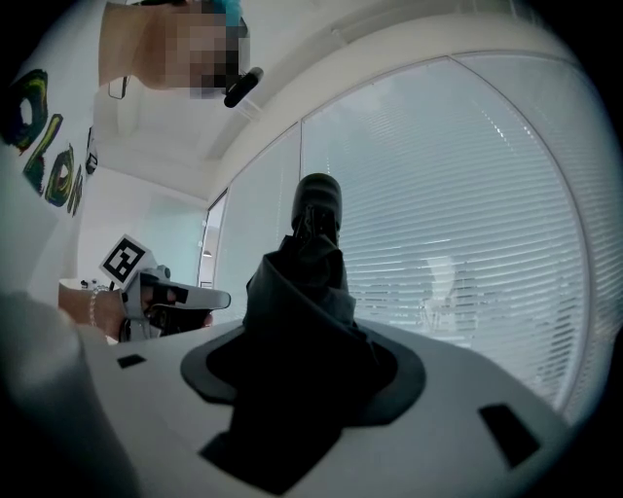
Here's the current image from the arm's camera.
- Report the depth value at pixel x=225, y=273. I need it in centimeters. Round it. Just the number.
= 118
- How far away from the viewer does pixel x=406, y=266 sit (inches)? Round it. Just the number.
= 16
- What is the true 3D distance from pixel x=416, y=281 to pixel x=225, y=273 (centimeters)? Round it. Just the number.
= 134
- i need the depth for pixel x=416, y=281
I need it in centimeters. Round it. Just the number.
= 37
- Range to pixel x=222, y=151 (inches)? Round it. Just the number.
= 84
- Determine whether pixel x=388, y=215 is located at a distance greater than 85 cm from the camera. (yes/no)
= No
